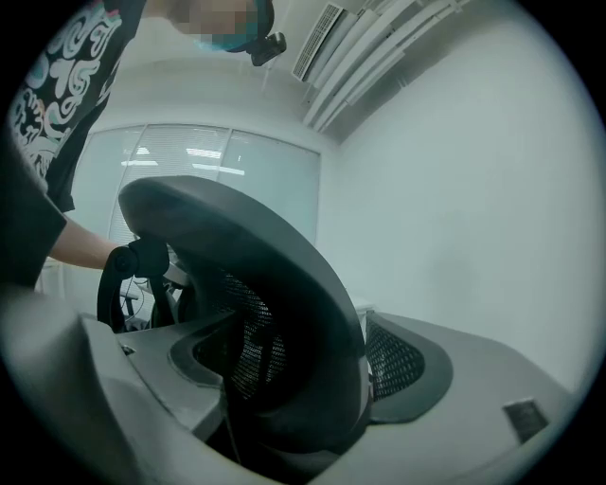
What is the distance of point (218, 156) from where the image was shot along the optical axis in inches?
47.06

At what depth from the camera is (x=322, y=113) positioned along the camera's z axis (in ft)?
4.521

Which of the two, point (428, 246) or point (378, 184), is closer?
point (428, 246)

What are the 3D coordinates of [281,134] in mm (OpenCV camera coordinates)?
(-251, -1289, 1451)

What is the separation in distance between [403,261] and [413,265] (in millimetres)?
75

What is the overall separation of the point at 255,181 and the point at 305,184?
551 mm

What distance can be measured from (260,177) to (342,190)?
36.68 inches

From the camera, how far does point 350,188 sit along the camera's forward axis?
4.859ft

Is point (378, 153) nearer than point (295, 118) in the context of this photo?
Yes

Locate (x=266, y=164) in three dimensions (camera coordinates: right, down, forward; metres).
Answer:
(-0.385, -0.832, 1.385)

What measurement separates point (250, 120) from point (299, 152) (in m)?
0.700

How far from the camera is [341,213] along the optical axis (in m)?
1.587

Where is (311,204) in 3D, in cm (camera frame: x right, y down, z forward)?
(10.2, -43.1, 156.5)

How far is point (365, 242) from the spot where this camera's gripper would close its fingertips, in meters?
1.251

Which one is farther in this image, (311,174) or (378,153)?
(311,174)

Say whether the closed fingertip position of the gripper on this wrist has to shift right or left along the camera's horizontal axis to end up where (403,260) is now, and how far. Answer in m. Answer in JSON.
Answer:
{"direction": "right", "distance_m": 0.706}

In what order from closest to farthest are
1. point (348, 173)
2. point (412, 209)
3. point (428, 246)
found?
point (428, 246) < point (412, 209) < point (348, 173)

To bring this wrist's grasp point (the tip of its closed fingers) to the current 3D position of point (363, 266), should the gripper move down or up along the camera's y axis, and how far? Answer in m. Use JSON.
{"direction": "down", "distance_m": 0.160}

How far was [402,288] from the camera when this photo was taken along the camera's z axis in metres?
0.841

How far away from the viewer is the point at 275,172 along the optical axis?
1.419 meters

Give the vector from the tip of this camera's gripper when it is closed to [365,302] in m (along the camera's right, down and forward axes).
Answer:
(0.474, 0.398, 0.877)

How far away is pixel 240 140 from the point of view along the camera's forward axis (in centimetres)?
128.0

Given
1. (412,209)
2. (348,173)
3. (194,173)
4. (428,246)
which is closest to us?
(428,246)

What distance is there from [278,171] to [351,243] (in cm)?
107.4

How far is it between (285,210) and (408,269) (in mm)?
1196

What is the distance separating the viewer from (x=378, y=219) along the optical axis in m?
1.117

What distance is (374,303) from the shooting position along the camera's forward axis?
1001 mm
